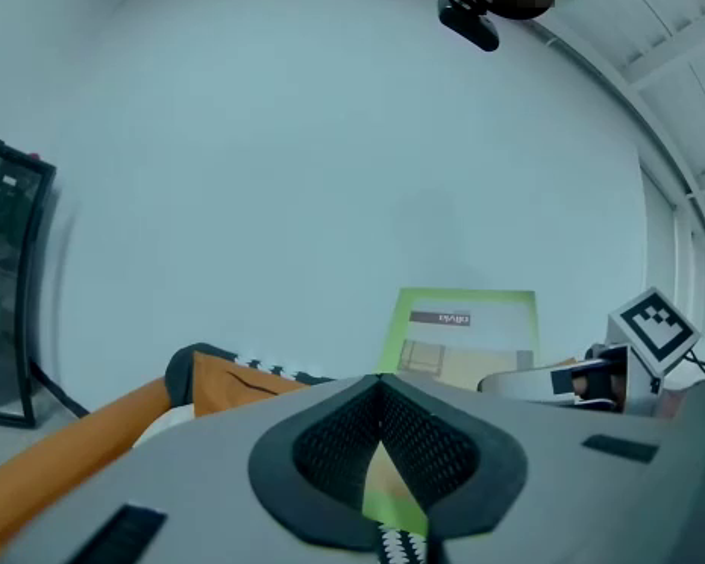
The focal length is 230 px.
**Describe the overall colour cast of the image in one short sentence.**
The image has a cool, bluish-green tint.

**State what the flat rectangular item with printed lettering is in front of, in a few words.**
A large pale wall

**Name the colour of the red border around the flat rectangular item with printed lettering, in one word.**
Green

**distance from camera to the point seen at (470, 332)?**
Around 21.6 centimetres

**How much distance separates the camera from the spot at pixel (326, 235)?**
Around 65.8 centimetres

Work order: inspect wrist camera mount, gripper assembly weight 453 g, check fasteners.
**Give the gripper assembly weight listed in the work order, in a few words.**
453 g

**What's the z-distance of the spot at pixel (205, 270) from the camera?**
Around 63.9 centimetres

